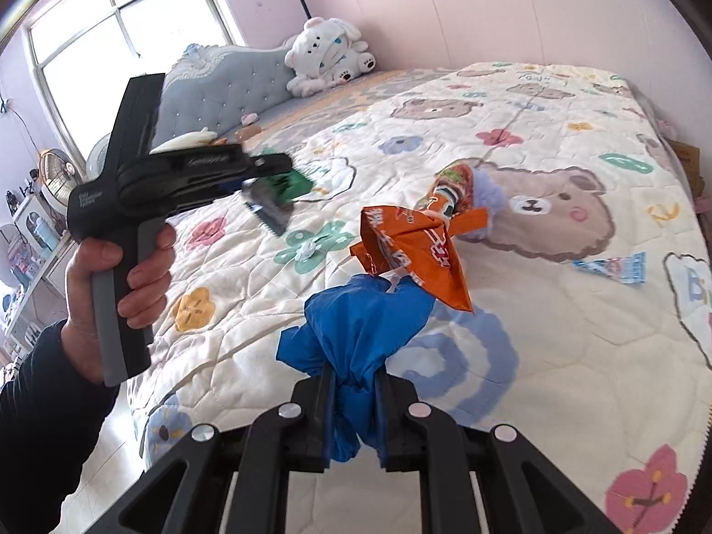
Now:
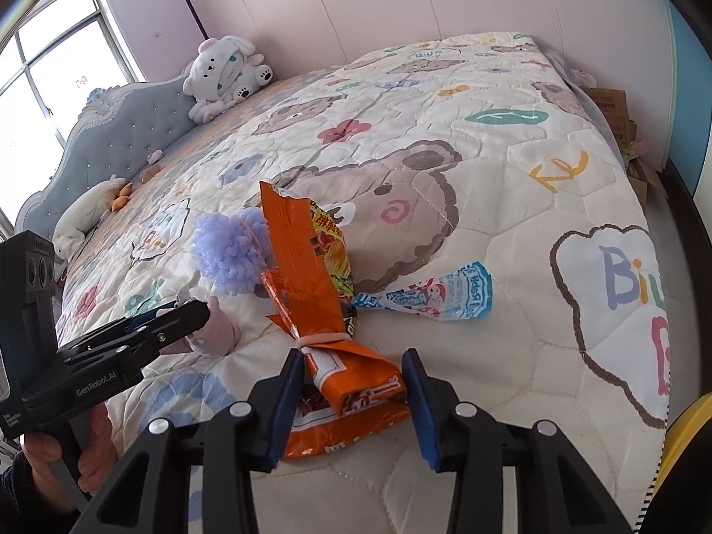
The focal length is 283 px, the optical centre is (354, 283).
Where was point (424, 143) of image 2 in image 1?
[578, 169]
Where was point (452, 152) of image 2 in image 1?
[599, 182]
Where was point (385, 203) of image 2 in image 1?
[570, 206]
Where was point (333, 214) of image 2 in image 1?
[532, 204]
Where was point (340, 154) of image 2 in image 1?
[511, 158]
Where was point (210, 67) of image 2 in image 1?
[315, 45]
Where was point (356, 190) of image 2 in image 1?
[543, 191]
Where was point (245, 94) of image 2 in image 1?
[346, 77]
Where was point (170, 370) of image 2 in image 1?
hidden
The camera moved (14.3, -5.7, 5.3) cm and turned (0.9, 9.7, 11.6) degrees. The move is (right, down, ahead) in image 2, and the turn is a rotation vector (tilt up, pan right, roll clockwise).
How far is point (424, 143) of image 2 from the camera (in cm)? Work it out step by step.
In image 1: (578, 169)
Lens distortion: too large to triangulate
Estimated depth ≈ 26.3 cm
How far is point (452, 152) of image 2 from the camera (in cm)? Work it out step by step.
In image 1: (599, 182)
Lens distortion: too large to triangulate
Estimated depth ≈ 23.6 cm
